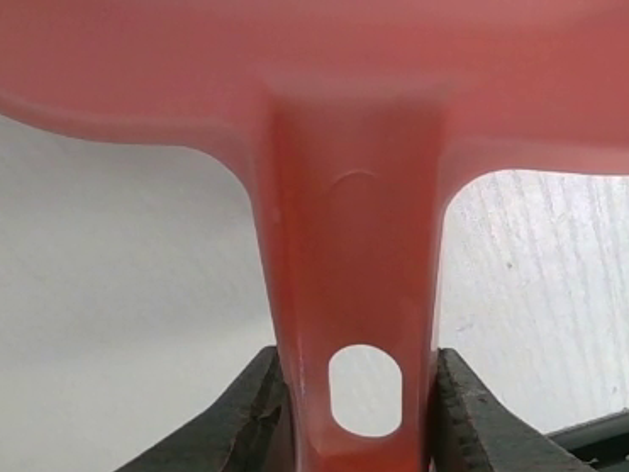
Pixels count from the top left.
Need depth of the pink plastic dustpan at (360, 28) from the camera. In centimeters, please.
Somewhere near 10.4 centimeters.
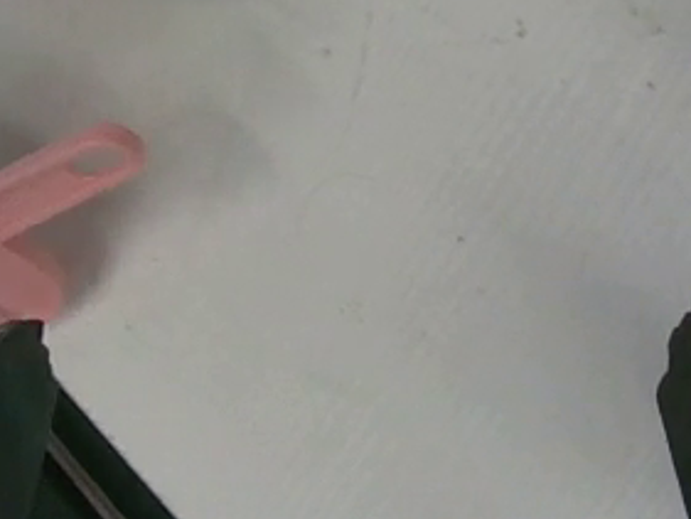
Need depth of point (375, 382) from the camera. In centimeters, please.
Somewhere near 35.0 centimeters.
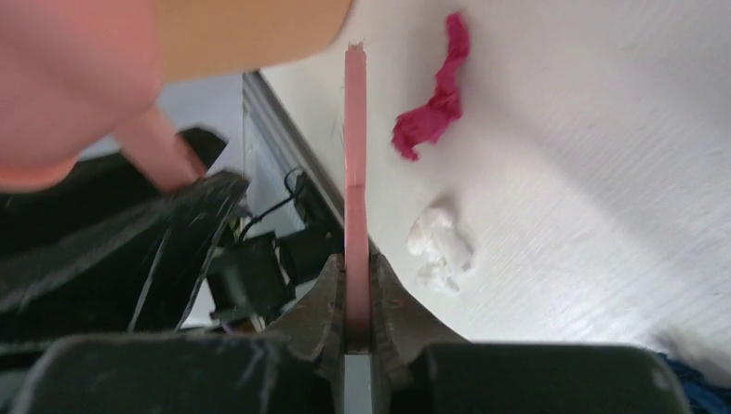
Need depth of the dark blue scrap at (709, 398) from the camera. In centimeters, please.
Somewhere near 16.6 centimeters.
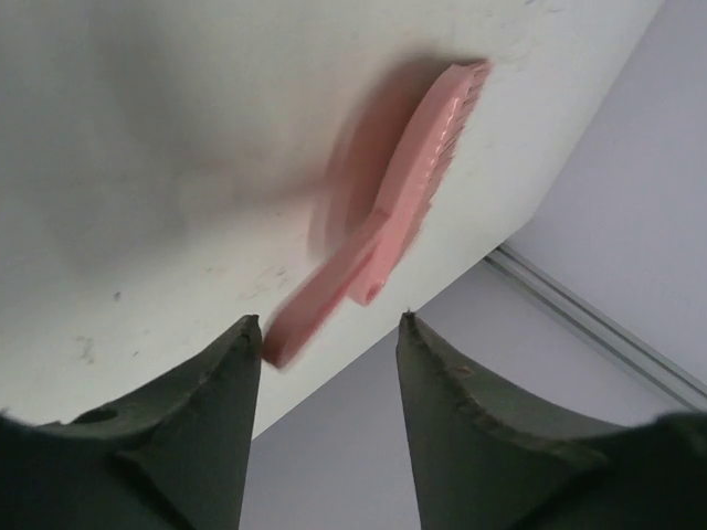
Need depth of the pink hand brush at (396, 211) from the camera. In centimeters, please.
Somewhere near 21.6 centimeters.
